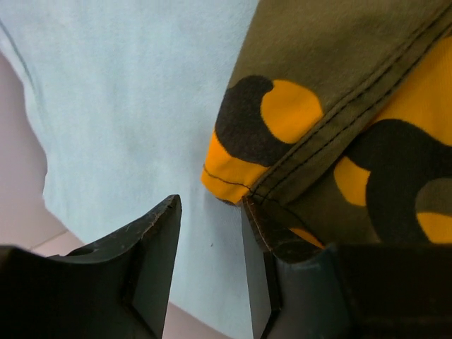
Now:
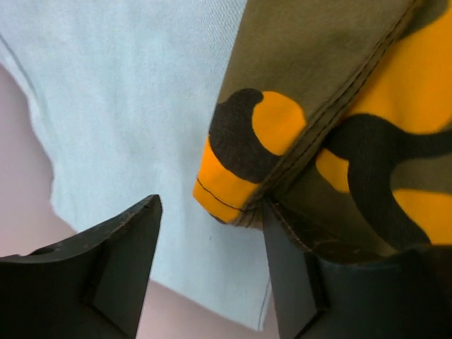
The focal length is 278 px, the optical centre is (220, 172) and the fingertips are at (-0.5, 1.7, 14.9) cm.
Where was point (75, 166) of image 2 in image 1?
[70, 160]
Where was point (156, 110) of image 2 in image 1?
[159, 104]
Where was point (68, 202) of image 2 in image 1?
[60, 197]
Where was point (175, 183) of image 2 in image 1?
[177, 185]
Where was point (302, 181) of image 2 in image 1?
[316, 191]
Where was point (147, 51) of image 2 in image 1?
[154, 39]
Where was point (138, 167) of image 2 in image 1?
[137, 165]
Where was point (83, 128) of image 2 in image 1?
[80, 120]
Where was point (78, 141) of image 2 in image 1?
[74, 134]
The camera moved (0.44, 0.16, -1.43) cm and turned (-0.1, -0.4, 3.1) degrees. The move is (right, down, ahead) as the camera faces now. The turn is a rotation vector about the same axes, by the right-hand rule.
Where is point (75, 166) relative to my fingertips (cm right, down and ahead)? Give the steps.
Same point in image 1: (70, 160)
Lens distortion: small
Corrected for the turn = (70, 160) rotated by (0.1, 0.4, -3.1) degrees = (72, 168)
Parallax in x = 72 - 75 = -3 px, too small to triangulate
Estimated depth: about 25.1 cm
Right of the camera = (x - centre x) * depth / focal length = (75 - 220) * 25.1 / 278 = -13.1 cm
Down from the camera = (y - centre y) * depth / focal length = (166 - 172) * 25.1 / 278 = -0.5 cm
From the fingertips = (right, down, depth) - fingertips = (-13.1, -0.5, 25.1) - (-0.5, 1.7, 14.9) = (-12.6, -2.2, 10.2) cm
Between the fingers? no
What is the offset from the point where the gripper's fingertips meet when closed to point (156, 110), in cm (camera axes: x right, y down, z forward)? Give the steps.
Same point in image 1: (159, 104)
Lens distortion: small
Corrected for the turn = (159, 104) rotated by (0.1, 0.4, -3.1) degrees = (157, 107)
Parallax in y = 107 - 110 = -3 px, too small to triangulate
Estimated depth: about 16.9 cm
Right of the camera = (x - centre x) * depth / focal length = (156 - 220) * 16.9 / 278 = -3.9 cm
Down from the camera = (y - centre y) * depth / focal length = (110 - 172) * 16.9 / 278 = -3.8 cm
From the fingertips = (right, down, depth) - fingertips = (-3.9, -3.8, 16.9) - (-0.5, 1.7, 14.9) = (-3.4, -5.5, 2.0) cm
Between the fingers? no
